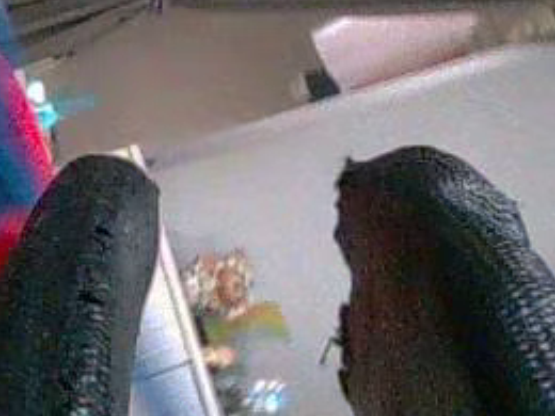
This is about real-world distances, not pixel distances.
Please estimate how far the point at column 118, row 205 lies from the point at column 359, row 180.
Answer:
Approx. 2.8 centimetres.
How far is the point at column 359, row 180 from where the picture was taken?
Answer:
Approx. 9.9 centimetres.
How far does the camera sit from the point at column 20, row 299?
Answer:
Approx. 6.9 centimetres.
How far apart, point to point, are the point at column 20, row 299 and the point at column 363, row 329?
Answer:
Approx. 4.0 centimetres.
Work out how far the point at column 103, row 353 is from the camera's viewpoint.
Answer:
Approx. 6.7 centimetres.
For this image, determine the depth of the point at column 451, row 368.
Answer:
Approx. 7.1 centimetres.
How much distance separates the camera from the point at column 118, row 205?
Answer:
Approx. 8.7 centimetres.
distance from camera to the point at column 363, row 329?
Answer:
Approx. 9.6 centimetres.
